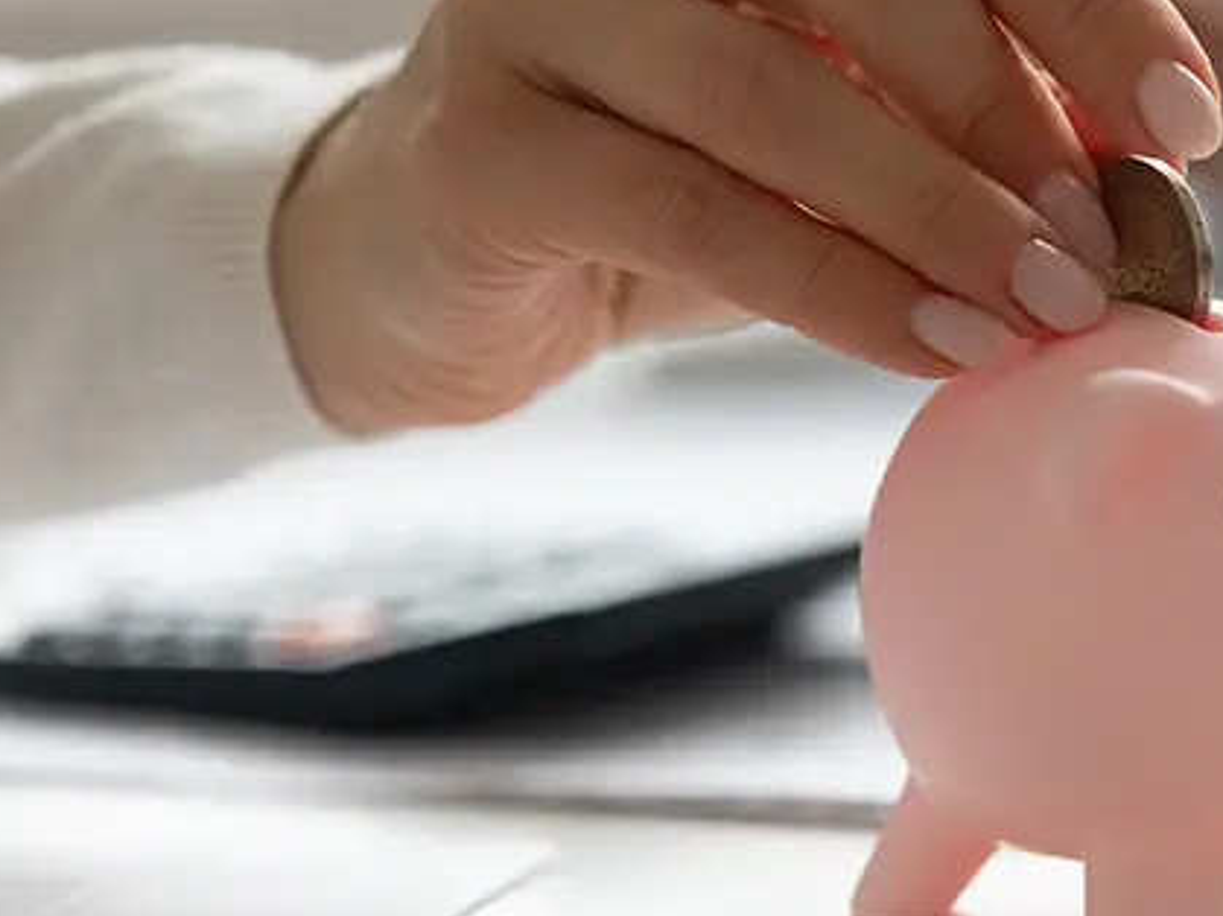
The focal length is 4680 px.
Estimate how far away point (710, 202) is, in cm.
59.1
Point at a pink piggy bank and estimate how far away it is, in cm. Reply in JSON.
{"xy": [1206, 625], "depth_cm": 52.4}
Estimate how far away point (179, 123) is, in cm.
69.0
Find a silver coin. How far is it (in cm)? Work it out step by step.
Position in the image: (1157, 240)
Endpoints: (1128, 158), (1192, 322)
Size in the image = sqrt((1192 - 1128)^2 + (322 - 158)^2) = 176 px
Actual size ≈ 2.1 cm
Depth = focal length * actual size / size in the image = 4680 * 2.1 / 176 = 55.8 cm
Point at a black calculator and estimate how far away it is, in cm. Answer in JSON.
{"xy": [410, 631], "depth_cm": 69.9}
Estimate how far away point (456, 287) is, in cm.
63.9
